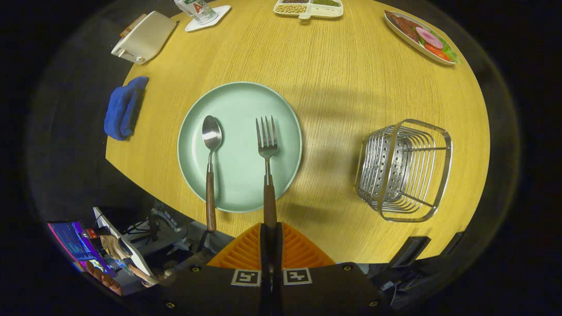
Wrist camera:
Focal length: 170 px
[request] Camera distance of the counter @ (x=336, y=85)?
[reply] 9.0 inches.
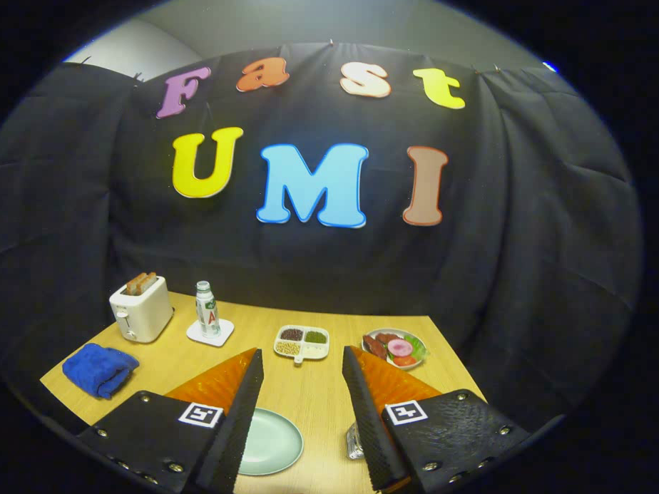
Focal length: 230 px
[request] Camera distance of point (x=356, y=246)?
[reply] 29.6 inches.
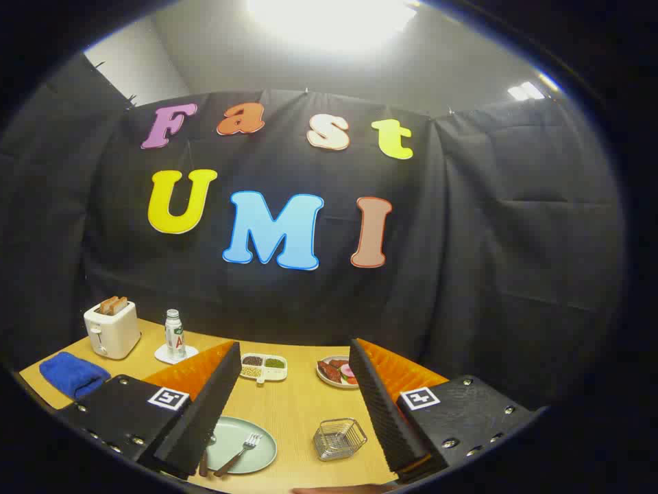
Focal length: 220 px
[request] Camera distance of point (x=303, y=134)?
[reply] 32.8 inches.
